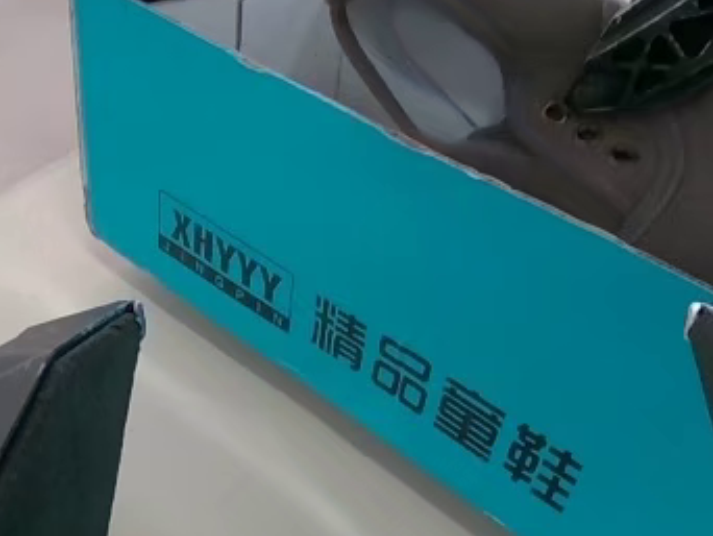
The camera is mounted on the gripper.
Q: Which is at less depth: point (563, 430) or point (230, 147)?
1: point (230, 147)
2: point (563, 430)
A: 2: point (563, 430)
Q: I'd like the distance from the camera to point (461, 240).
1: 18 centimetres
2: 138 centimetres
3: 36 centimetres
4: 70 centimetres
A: 1: 18 centimetres
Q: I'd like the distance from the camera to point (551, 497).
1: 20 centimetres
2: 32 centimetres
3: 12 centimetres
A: 1: 20 centimetres
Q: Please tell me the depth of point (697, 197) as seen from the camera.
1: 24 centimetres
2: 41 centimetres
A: 1: 24 centimetres
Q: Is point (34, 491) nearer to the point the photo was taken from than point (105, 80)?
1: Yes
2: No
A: 1: Yes
